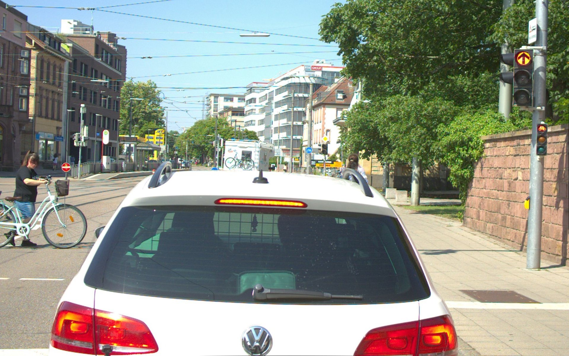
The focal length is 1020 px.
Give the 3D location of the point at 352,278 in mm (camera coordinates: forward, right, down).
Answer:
(3695, 256, 376)

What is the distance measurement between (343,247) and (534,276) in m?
10.6

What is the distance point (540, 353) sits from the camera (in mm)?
7905

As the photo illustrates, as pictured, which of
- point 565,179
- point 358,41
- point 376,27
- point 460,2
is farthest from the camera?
point 358,41

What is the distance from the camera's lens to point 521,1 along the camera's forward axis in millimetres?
24135

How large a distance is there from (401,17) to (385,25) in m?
0.84

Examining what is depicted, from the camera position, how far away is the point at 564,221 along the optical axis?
15732mm

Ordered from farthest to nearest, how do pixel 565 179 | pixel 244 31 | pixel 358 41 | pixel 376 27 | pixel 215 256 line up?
pixel 244 31 → pixel 358 41 → pixel 376 27 → pixel 565 179 → pixel 215 256

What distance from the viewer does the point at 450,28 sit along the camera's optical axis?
28.1m

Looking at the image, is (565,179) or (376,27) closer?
(565,179)

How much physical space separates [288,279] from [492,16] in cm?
2331

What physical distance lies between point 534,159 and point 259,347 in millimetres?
15015

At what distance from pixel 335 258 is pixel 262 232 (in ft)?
1.04

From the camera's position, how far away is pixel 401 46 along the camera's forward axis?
25459 millimetres

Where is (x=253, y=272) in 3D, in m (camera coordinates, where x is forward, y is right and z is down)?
(4.00, -0.11, 0.38)

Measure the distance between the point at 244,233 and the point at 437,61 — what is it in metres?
25.6

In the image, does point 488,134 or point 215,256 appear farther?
point 488,134

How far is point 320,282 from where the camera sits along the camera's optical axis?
3.77m

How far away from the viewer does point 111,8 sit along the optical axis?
89.7 ft

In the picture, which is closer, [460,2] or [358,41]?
[460,2]

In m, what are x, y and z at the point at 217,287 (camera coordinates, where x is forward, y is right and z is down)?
(3.68, -0.24, 0.41)

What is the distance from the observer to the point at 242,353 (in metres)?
3.58

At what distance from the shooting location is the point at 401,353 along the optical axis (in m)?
3.65
